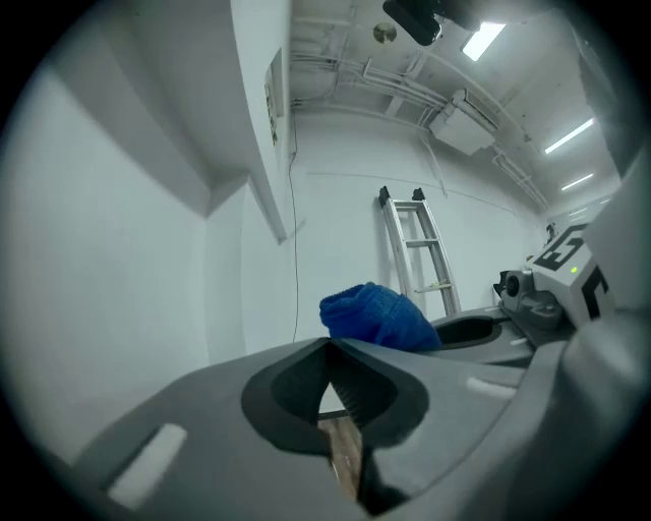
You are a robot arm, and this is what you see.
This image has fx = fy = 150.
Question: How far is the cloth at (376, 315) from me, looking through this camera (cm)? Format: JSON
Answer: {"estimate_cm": 9.9}

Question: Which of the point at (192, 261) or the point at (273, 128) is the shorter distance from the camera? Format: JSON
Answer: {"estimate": "point at (192, 261)"}

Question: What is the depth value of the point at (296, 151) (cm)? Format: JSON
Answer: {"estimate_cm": 123.2}

